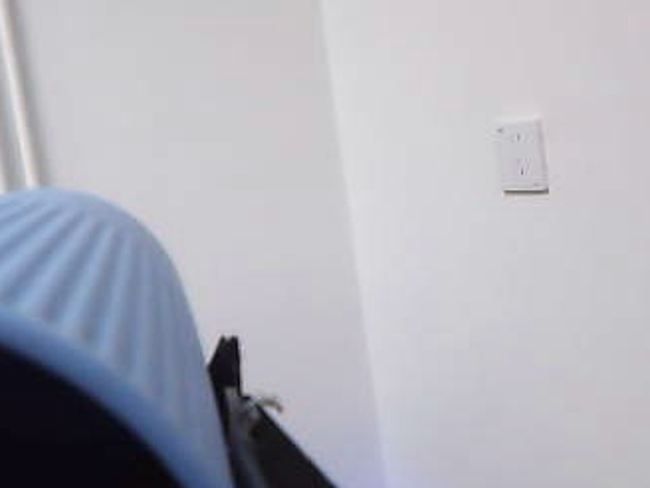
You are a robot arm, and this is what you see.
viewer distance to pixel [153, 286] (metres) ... 0.148
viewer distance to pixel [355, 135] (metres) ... 1.340
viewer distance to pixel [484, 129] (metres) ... 1.150
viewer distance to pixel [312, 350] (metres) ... 1.424
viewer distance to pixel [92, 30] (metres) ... 1.227
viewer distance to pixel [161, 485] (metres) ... 0.099
